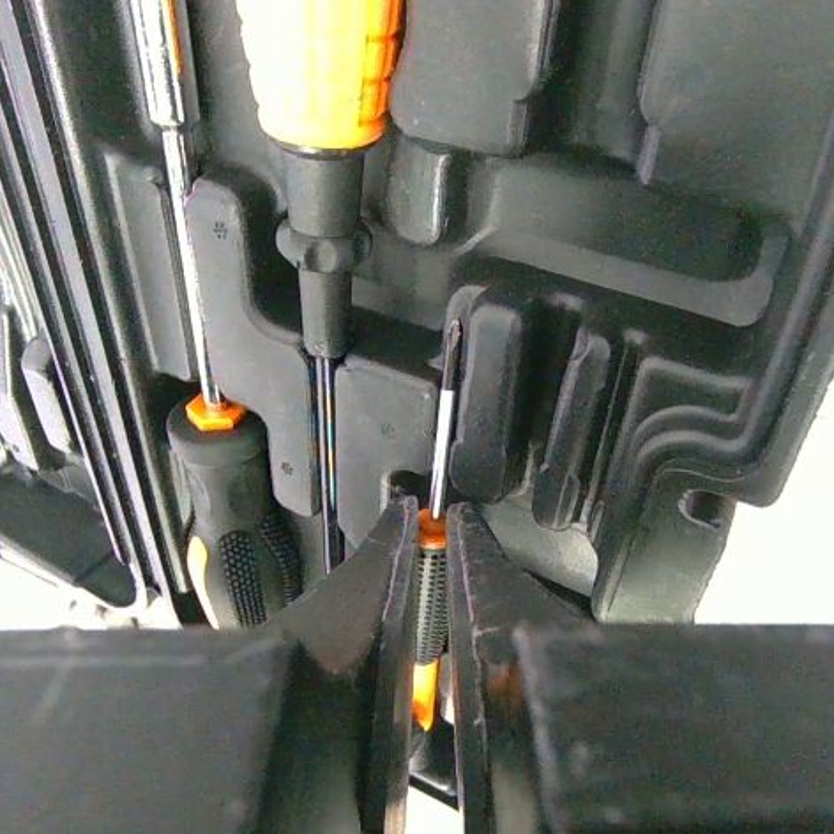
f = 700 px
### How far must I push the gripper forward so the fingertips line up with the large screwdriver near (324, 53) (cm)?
2.2cm

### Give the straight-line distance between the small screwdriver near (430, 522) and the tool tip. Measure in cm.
0.2cm

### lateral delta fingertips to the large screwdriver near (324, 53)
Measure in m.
0.015m left

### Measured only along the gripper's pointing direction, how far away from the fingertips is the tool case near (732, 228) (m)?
0.009m

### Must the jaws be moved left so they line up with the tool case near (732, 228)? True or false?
False

